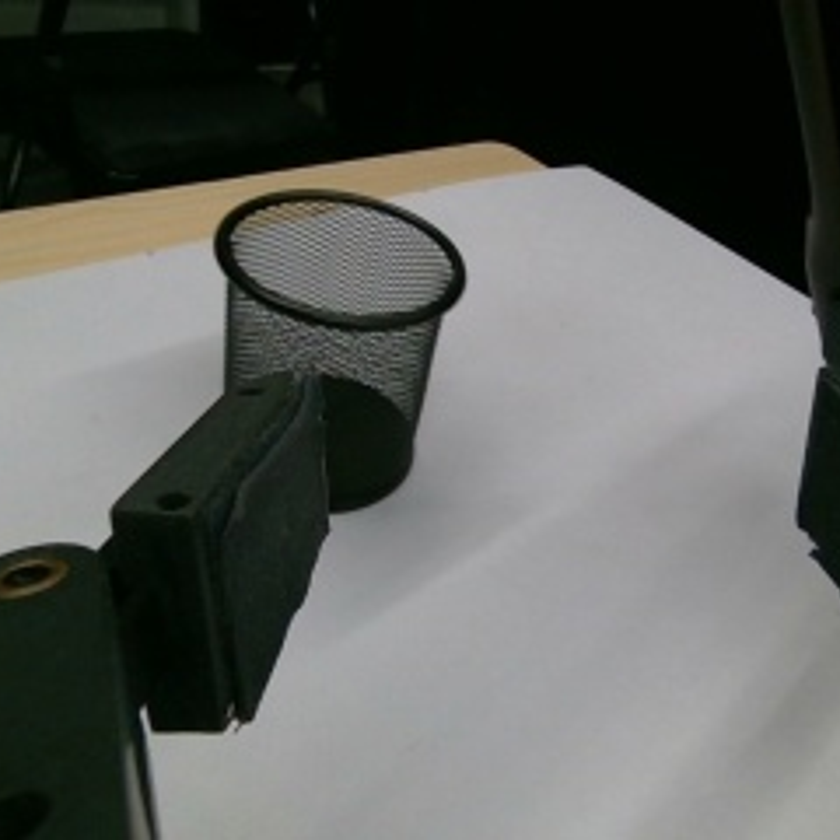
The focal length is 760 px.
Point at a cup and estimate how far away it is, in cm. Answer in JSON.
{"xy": [344, 271], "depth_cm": 31.5}
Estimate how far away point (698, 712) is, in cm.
28.4
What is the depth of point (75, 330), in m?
0.352
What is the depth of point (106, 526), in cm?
27.9
